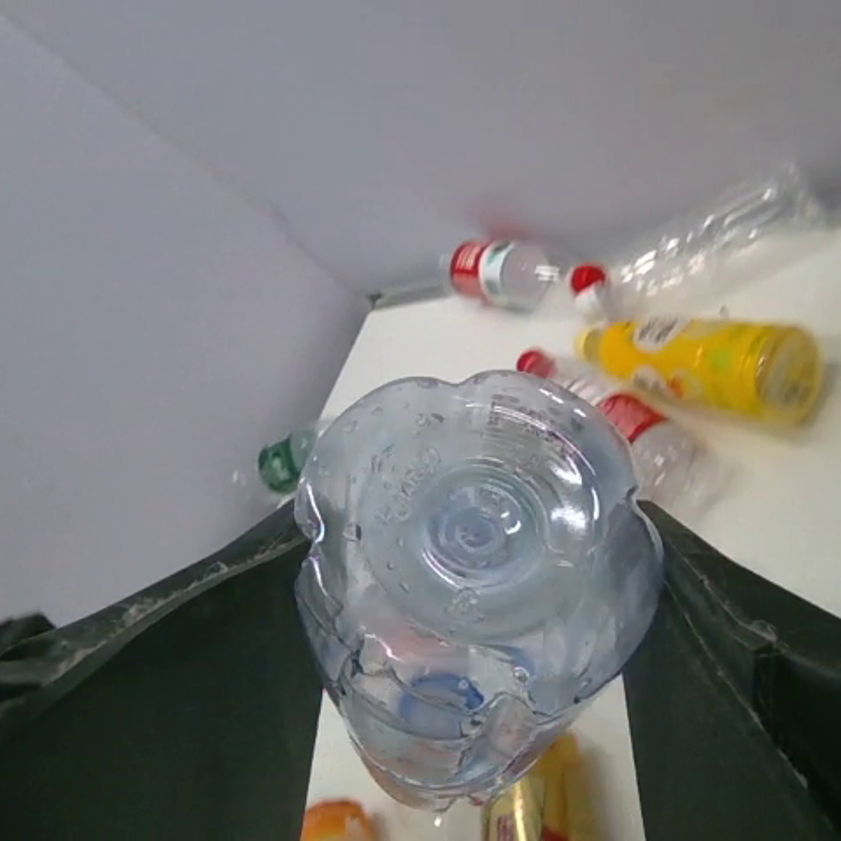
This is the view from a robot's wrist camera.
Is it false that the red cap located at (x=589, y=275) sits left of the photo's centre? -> yes
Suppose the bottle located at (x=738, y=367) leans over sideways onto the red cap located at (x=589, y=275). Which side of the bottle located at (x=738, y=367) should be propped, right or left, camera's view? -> left
